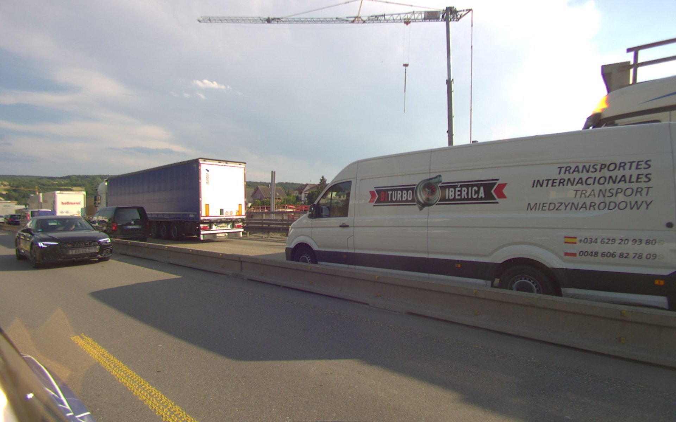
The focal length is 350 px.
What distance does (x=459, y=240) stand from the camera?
5.45m

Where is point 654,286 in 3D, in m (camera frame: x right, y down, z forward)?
(3.67, 0.85, 4.01)

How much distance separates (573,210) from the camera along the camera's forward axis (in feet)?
14.9

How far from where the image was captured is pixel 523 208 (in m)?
4.92

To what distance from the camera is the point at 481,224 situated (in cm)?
524

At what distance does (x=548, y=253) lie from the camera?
466cm

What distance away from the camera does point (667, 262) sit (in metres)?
3.93

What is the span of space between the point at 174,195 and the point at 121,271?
377 inches

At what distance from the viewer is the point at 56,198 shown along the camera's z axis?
35.6 m

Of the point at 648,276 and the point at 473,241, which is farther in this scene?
the point at 473,241

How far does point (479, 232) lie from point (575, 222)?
47.7 inches

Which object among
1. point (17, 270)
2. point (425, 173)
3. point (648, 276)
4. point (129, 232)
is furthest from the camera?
point (129, 232)

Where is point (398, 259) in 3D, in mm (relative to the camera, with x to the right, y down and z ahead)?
(1156, 852, 6230)

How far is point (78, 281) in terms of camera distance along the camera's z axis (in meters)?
7.81

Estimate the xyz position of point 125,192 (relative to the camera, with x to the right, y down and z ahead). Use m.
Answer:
(-13.56, -1.07, 22.95)

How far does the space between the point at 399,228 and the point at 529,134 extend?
2420 millimetres

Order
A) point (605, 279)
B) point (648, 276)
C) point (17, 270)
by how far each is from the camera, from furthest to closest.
point (17, 270)
point (605, 279)
point (648, 276)

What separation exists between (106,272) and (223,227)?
8.28m

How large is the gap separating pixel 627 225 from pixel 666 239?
1.20 ft

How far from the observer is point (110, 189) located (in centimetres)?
2488

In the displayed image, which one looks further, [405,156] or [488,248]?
[405,156]

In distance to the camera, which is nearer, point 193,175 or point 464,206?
point 464,206

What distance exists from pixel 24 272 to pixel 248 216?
31.8 ft
